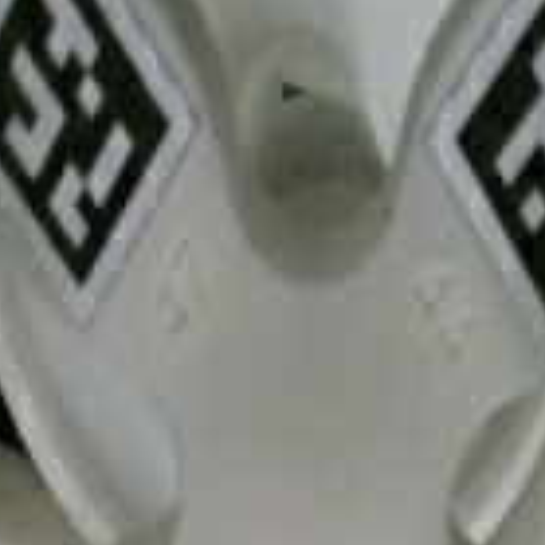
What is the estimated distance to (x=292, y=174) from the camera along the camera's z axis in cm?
11.3

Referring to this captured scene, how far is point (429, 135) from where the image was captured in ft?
0.267

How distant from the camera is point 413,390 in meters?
0.090

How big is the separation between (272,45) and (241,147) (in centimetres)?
10.6

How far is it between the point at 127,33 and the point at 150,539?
0.046 m

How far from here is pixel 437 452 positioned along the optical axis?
91 mm

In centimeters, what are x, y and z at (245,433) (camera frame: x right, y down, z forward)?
(-0.4, 1.4, 9.5)

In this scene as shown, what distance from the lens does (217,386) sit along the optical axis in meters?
0.094

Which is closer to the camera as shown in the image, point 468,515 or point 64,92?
point 64,92

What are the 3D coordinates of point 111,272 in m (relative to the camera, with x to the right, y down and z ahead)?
(-0.023, 0.000, 0.092)

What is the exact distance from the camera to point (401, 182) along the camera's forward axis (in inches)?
3.30

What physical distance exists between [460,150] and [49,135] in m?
0.056

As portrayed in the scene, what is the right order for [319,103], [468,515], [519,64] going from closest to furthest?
[519,64] < [319,103] < [468,515]

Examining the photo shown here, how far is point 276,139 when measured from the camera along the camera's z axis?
0.435 ft

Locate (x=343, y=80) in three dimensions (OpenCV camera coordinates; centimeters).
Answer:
(2.1, -3.2, 18.5)

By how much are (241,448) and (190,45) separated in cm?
3.5

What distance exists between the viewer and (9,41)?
3.42 inches

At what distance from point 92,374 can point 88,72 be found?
0.462 feet

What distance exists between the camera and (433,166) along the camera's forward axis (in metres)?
0.082

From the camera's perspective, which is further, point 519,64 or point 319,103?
point 319,103

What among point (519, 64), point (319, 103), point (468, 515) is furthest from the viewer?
point (468, 515)
